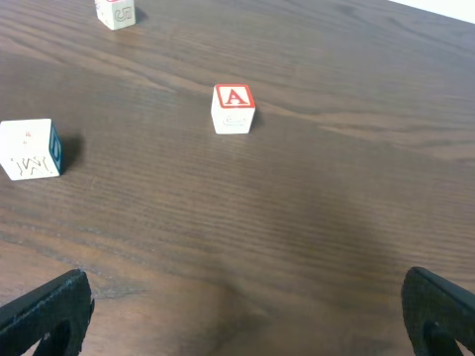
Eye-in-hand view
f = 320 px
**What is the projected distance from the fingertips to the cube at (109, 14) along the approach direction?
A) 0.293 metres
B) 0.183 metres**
A

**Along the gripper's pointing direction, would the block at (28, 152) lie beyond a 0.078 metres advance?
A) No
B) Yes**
B

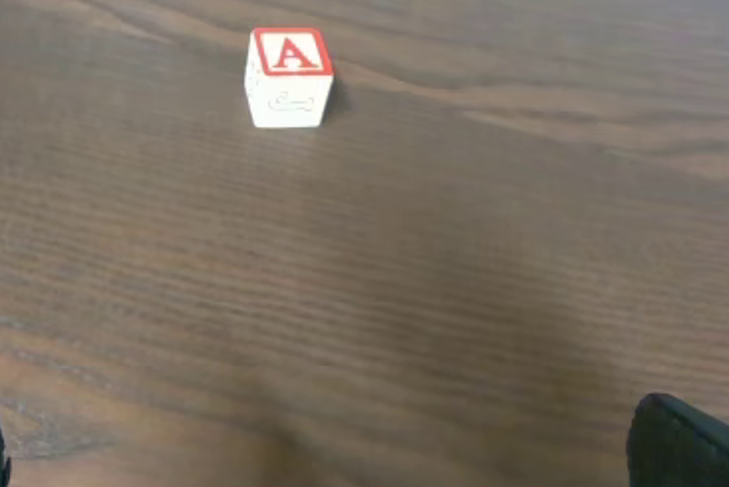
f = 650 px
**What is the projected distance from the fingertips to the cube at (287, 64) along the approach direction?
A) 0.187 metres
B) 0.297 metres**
A

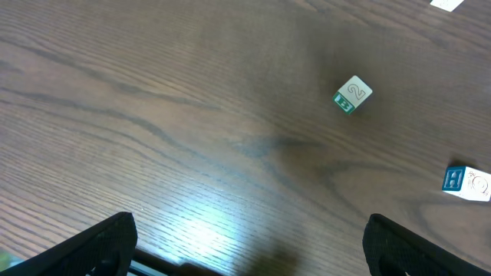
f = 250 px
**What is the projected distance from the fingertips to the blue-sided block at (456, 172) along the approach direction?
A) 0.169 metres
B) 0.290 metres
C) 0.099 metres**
A

